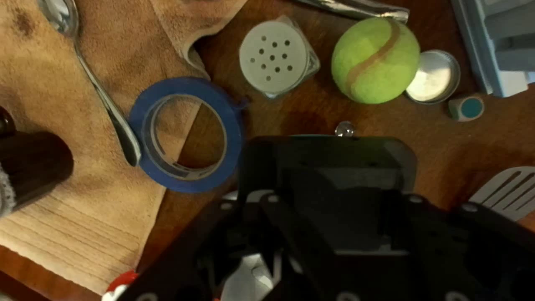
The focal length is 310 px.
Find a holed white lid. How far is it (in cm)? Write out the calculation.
Pixel: (274, 56)
Opposite edges: (248, 81), (297, 32)
Size in the image = √((297 - 248)² + (81 - 32)²) = 69 px
Actual size ≈ 3.9 cm
Distance from the camera = focal length · actual size / size in the image = 310 · 3.9 / 69 = 17.5 cm
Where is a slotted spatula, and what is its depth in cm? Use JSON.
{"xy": [508, 190], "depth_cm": 24.8}
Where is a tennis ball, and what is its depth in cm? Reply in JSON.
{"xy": [376, 60], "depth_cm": 20.2}
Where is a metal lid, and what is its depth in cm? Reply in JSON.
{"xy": [433, 77], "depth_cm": 26.0}
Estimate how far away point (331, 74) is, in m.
0.28
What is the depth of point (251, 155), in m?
0.16
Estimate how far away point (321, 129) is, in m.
0.29
